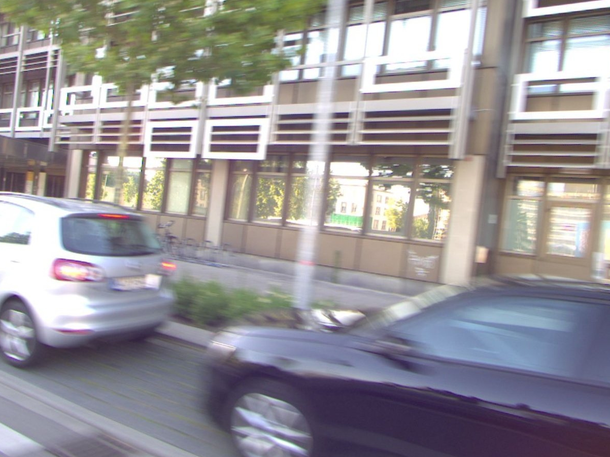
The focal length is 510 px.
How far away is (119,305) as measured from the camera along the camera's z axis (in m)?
4.86

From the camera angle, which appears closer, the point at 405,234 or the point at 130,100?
the point at 130,100

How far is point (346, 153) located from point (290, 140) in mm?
1820

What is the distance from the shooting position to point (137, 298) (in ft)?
16.6

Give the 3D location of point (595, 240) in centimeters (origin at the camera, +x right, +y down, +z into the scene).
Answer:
(714, 30, 1322)

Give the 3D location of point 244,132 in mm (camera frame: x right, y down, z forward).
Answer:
(-1747, -2644, 14512)

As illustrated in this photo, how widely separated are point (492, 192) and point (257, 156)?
613 centimetres

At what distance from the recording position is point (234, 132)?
14565 mm

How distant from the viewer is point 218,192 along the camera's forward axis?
1603 centimetres

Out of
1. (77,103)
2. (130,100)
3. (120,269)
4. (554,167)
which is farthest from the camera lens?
(77,103)

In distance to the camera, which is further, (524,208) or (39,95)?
(39,95)

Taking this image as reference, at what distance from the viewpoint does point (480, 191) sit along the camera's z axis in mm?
12147

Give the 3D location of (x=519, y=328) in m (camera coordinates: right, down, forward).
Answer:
(1.61, 0.73, 3.97)

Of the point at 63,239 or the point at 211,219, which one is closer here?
the point at 63,239

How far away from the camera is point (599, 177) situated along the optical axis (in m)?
13.4

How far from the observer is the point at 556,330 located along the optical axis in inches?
132

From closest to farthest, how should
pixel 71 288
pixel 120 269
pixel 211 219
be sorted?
pixel 71 288
pixel 120 269
pixel 211 219

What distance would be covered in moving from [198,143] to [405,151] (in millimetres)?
6015

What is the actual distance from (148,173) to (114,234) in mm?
13728

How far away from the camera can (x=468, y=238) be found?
12.2 metres

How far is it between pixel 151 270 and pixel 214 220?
427 inches

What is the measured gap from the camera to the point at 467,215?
40.2 ft

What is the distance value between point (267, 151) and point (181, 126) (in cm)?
286
